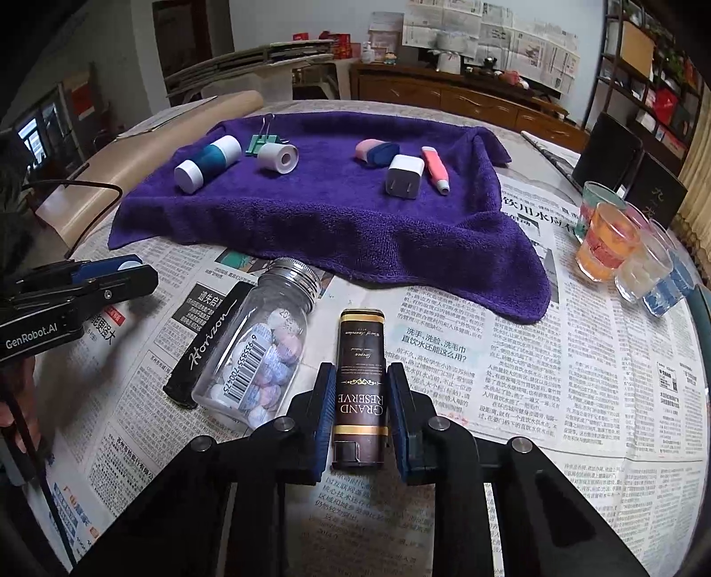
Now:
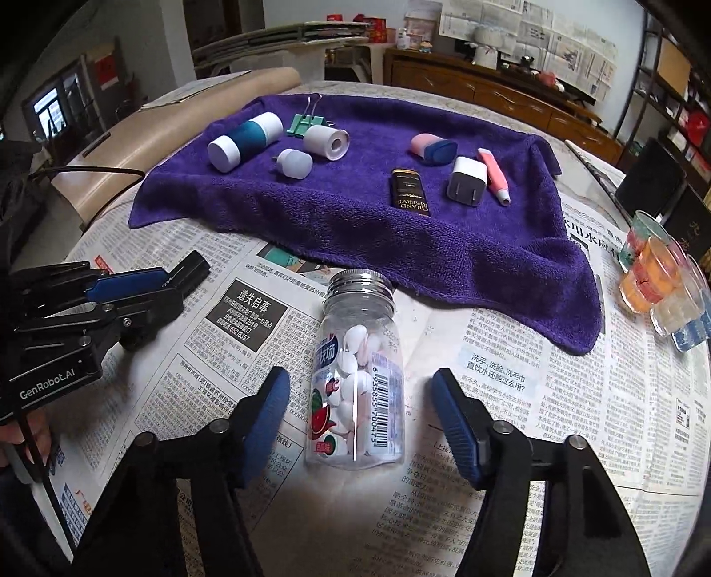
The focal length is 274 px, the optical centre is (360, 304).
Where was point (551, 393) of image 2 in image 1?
[498, 362]
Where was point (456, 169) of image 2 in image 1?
[391, 166]
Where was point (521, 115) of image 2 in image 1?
[487, 116]
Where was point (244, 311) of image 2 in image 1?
[203, 309]
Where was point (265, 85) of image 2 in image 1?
[229, 110]
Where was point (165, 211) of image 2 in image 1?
[139, 231]
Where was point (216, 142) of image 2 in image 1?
[181, 166]
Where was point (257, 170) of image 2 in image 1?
[218, 189]
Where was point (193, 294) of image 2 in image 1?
[162, 299]
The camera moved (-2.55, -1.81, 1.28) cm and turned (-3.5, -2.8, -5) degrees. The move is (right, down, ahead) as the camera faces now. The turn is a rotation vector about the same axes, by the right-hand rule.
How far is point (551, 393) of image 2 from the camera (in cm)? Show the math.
Match in image 1: (498, 362)
Lens distortion: too large to triangulate
Estimated depth ≈ 11.3 cm
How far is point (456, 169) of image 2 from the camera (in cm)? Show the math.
Match in image 1: (391, 166)
Lens distortion: too large to triangulate
Estimated depth ≈ 16.7 cm
